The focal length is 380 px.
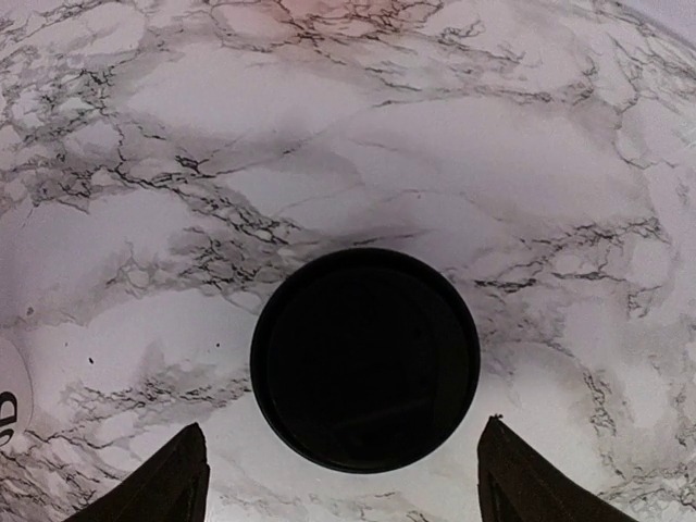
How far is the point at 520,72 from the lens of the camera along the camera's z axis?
0.173 m

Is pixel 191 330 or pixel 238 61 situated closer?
pixel 191 330

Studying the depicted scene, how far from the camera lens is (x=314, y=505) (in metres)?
0.141

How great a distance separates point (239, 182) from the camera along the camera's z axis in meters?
0.165

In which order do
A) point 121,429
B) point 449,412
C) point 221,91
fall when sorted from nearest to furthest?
point 449,412 → point 121,429 → point 221,91

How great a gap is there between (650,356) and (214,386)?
0.220 meters

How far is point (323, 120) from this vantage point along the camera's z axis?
0.169 m

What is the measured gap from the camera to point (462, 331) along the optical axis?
5.14 inches

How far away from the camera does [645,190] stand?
0.162m

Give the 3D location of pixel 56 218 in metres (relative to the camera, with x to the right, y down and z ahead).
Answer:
(-0.154, -0.022, 0.164)

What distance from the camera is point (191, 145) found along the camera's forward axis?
168 mm

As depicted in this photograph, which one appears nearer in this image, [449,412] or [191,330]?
[449,412]

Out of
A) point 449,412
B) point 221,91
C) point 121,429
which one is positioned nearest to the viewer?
point 449,412

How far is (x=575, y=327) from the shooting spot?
0.151 m

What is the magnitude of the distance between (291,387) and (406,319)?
0.047 metres

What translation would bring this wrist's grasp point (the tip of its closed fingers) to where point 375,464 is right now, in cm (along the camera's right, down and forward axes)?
(1.2, 2.3, 2.8)

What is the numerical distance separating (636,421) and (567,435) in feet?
0.159

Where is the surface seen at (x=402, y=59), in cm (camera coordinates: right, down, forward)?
(3.3, -10.3, 17.4)

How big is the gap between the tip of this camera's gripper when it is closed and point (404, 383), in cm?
3.9

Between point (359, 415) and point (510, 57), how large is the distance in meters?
0.196

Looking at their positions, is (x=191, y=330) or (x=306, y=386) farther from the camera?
(x=191, y=330)

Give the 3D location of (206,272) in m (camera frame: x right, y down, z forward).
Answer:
(-0.058, 0.006, 0.158)

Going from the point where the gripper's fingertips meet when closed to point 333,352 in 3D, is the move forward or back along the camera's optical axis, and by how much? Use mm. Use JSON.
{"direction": "forward", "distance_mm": 34}

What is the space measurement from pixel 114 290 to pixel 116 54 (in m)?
0.146

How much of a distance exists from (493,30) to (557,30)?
0.050 m

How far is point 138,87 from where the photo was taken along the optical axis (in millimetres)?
175

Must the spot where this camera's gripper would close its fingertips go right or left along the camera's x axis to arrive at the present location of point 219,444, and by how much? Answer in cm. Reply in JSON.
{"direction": "left", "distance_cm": 5.4}
